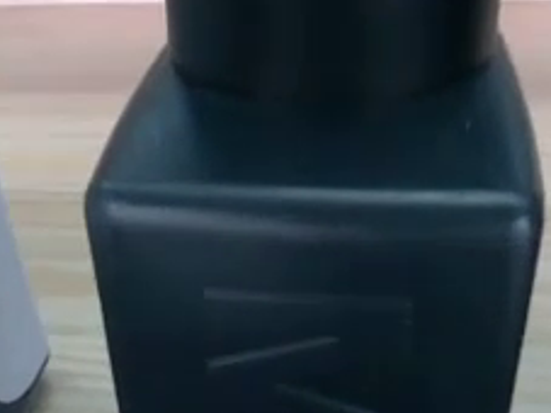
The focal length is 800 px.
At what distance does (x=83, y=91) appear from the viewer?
33.1 cm

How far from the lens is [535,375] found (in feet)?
0.557

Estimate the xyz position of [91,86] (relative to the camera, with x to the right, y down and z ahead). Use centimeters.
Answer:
(-7.9, -5.0, 33.6)

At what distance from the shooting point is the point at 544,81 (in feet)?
0.994

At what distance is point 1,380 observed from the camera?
145 millimetres

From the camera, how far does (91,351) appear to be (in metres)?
0.180

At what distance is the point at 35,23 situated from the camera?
1.338ft

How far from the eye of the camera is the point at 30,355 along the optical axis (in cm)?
15.8

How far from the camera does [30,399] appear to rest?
0.546 ft

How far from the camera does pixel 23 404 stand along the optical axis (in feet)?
0.506
